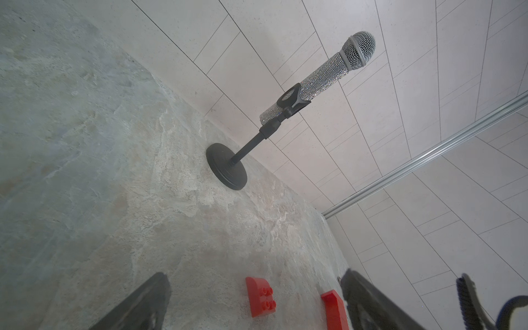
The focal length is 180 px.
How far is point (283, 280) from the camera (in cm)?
32.8
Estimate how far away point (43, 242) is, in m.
0.129
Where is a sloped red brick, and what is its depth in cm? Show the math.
Position in the image: (261, 296)
Edge pixels: (248, 297), (273, 293)
Apparent span = √((273 - 248)² + (297 - 293)²) = 25 px
Real span ≈ 3.6 cm
Distance = focal length · real span / apparent span = 180 · 3.6 / 25 = 25.9 cm
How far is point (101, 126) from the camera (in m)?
0.217
